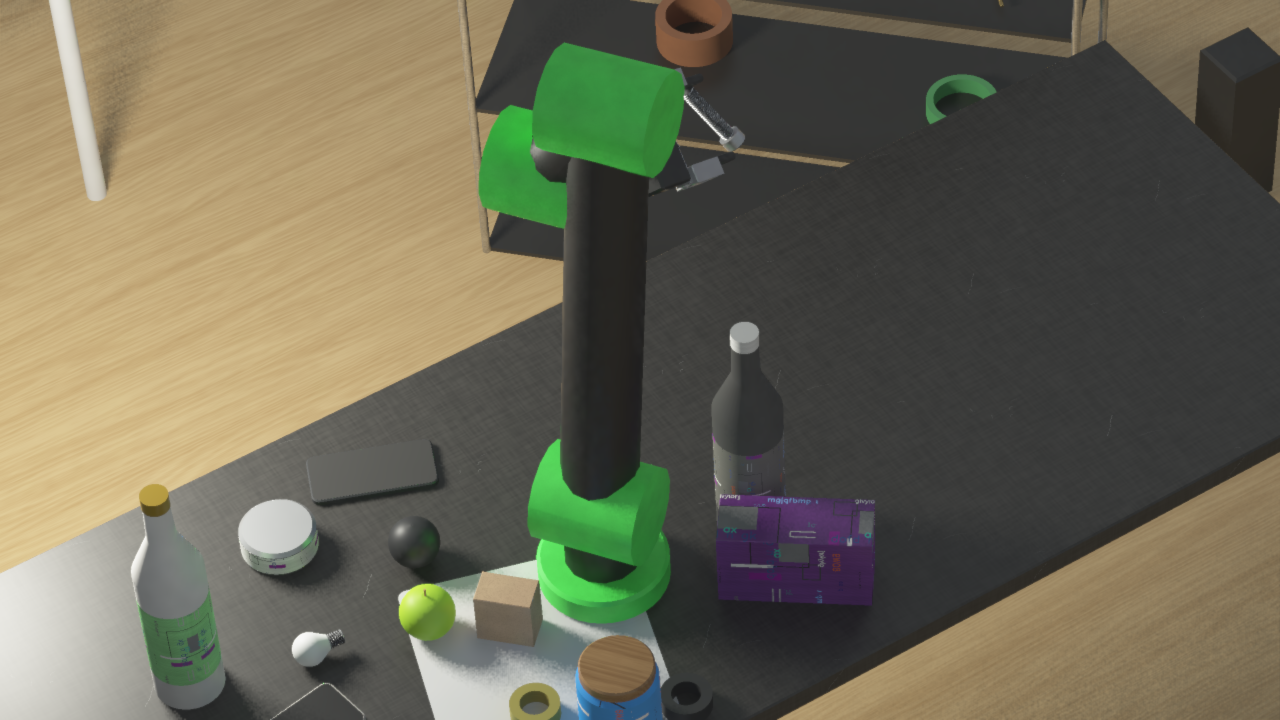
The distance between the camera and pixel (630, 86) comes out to 4.17 m.
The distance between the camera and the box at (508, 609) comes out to 4.51 m.
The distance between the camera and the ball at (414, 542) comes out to 4.59 m.
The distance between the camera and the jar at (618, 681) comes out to 4.36 m.
